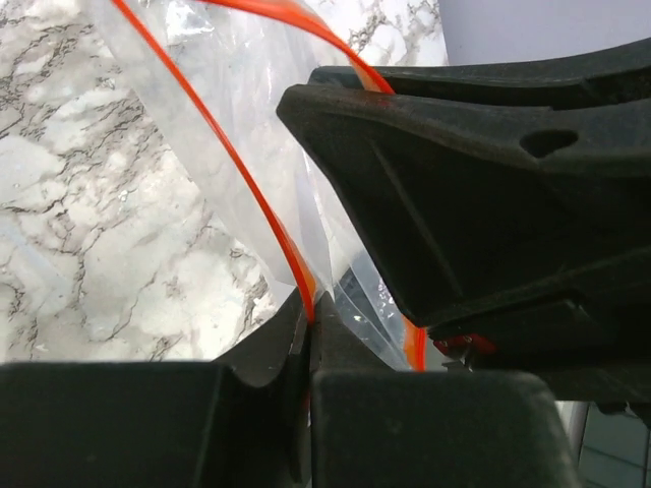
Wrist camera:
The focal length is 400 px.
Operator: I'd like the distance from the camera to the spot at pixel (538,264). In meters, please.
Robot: 0.085 meters
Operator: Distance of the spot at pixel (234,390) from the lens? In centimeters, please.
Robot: 4.1 centimeters
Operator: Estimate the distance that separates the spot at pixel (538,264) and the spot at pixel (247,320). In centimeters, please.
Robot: 29.9 centimeters
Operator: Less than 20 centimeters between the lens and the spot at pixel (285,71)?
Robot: no
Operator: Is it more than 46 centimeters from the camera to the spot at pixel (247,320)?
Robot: no
